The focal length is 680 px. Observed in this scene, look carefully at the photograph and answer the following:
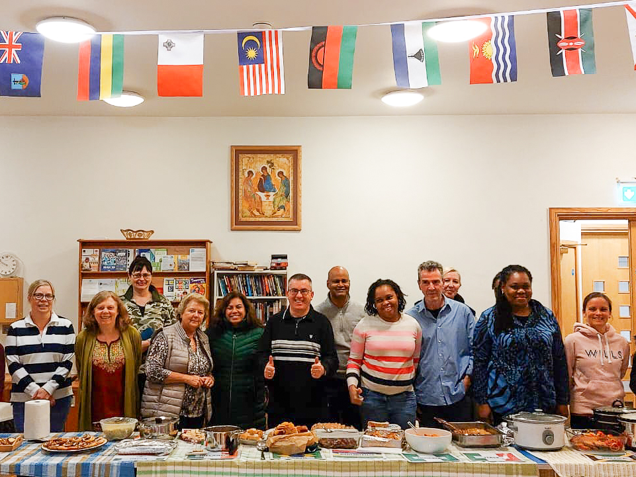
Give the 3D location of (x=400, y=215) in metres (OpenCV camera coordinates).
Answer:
(0.76, -0.22, 6.38)

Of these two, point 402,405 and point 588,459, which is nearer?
point 588,459

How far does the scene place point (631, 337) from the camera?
271 inches

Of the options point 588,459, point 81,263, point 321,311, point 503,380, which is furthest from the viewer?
point 81,263

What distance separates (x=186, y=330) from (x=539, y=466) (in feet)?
6.75

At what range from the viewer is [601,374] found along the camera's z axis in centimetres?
396

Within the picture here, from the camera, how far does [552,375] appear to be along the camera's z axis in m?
3.82

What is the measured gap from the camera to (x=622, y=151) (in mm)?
6514

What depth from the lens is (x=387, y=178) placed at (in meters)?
6.40

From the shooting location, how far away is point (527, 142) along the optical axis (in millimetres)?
6476

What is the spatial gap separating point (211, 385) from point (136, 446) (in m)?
0.77

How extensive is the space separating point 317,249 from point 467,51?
93.3 inches

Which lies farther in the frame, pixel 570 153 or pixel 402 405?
pixel 570 153

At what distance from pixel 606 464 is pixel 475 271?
129 inches

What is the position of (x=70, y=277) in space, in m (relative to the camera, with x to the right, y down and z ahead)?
(-2.28, 0.36, 6.15)

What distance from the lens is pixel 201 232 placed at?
6.27m

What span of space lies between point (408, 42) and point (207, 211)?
10.1ft

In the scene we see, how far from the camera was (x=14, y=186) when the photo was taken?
6.16m

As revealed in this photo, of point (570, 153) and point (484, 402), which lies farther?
point (570, 153)

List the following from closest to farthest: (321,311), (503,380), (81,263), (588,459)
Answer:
(588,459) → (503,380) → (321,311) → (81,263)

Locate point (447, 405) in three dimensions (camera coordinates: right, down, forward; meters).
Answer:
(0.78, 1.01, 4.18)

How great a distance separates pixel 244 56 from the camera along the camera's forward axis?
12.5ft

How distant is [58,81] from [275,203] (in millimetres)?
2184
